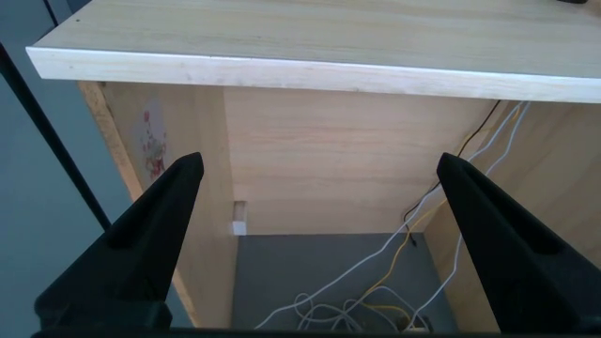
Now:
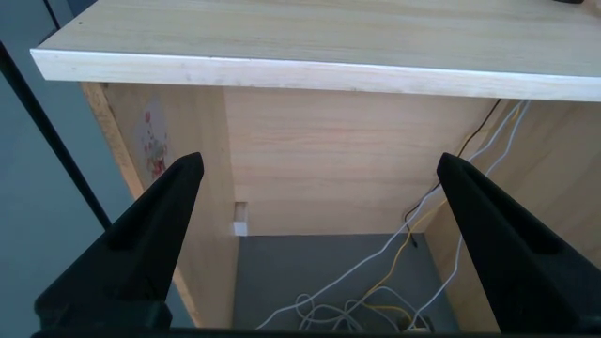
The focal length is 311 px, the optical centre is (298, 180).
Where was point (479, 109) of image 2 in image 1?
[479, 109]
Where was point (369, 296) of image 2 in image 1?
[368, 295]
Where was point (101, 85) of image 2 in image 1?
[99, 84]
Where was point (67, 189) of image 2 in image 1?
[65, 187]
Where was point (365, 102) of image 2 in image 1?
[365, 102]
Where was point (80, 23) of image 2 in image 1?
[77, 21]
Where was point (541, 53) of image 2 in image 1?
[545, 53]
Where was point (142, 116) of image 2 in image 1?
[141, 116]
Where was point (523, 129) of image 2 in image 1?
[523, 129]
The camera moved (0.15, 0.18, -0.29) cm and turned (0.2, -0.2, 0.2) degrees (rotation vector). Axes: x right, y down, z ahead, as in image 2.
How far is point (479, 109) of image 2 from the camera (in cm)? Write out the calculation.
Match in image 1: (479, 109)
Lens distortion: small
Without the rotation = (479, 109) rotated by (-0.2, 0.2, -0.2) degrees = (480, 109)
Parallax in x = 480 - 479 = 1 px, too small to triangulate
Estimated depth ≈ 81.0 cm
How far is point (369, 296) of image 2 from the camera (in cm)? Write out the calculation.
Match in image 1: (368, 295)
Lens distortion: small
Without the rotation = (368, 295) rotated by (-0.2, 0.2, -0.2) degrees = (370, 296)
Parallax in x = 370 - 369 = 1 px, too small to triangulate
Estimated depth ≈ 105.2 cm
